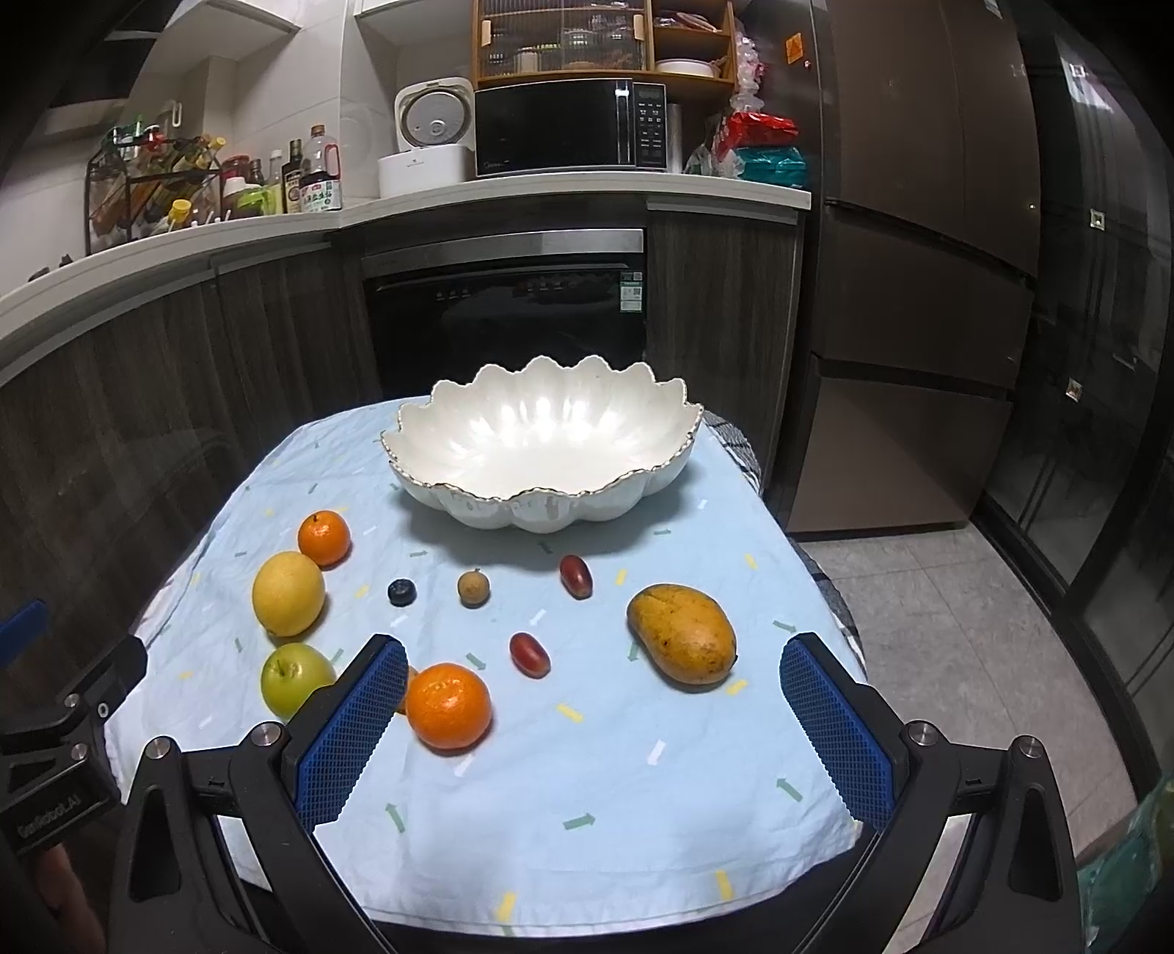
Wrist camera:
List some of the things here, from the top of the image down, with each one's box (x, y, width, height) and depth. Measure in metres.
black oven: [363, 229, 283, 169]; 0.838 m
white scalloped bowl: [382, 355, 320, 179]; 0.473 m
orange fruit: [297, 510, 54, 57]; 0.312 m
yellow lemon: [252, 551, 73, 87]; 0.243 m
blueberry: [387, 578, 30, 29]; 0.290 m
yellow mango: [627, 583, 110, 102]; 0.228 m
green apple: [260, 643, 76, 78]; 0.191 m
orange fruit: [404, 663, 88, 87]; 0.194 m

